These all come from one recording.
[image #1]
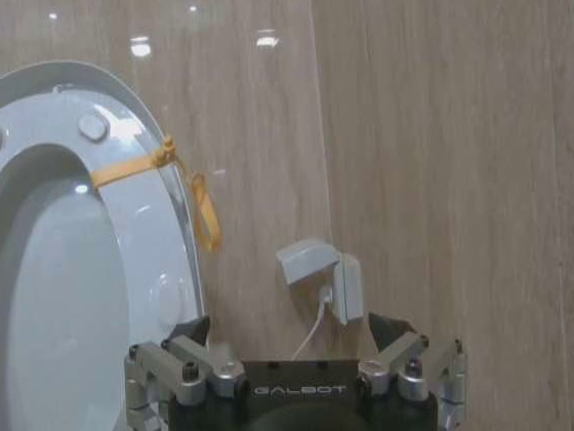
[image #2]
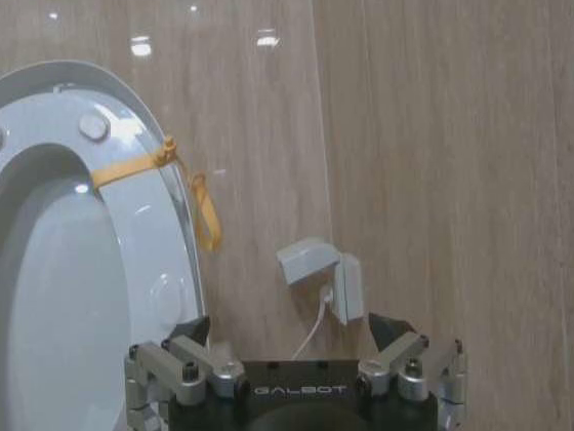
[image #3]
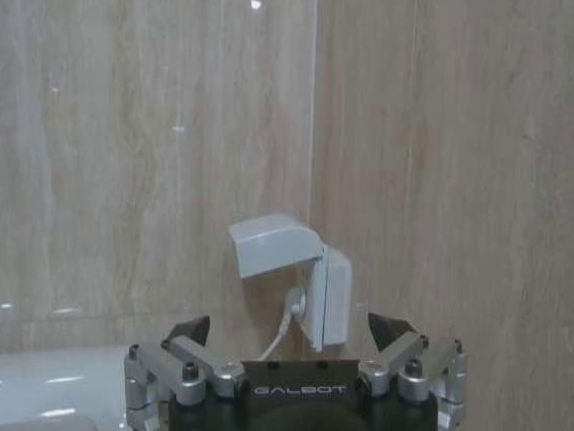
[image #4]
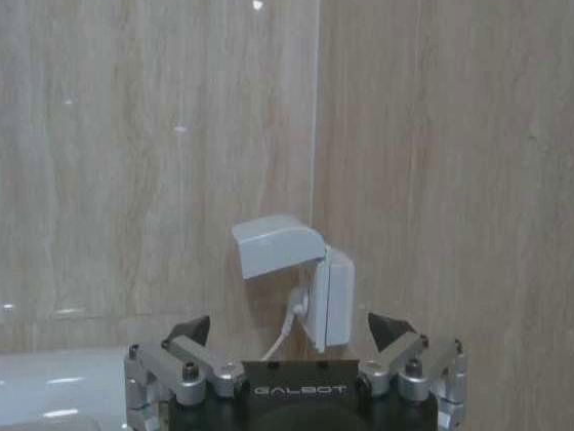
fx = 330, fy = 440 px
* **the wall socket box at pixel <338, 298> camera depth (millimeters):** 441
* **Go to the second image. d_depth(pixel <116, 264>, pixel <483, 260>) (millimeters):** 86
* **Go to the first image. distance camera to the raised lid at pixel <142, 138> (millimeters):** 422
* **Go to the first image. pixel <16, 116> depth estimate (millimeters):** 410
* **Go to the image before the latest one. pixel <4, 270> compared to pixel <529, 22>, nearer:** pixel <529, 22>
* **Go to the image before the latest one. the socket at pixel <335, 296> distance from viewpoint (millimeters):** 442
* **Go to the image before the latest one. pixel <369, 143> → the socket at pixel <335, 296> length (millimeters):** 154
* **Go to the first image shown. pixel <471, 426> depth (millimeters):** 386
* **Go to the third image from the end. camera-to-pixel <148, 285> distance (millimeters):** 385
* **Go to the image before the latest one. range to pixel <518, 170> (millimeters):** 231
